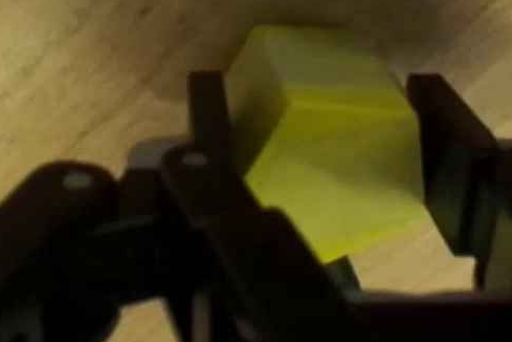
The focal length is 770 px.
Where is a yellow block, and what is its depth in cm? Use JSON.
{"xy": [324, 116], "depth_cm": 14.3}
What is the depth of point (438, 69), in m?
0.189
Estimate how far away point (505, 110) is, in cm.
19.6
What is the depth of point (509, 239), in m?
0.109
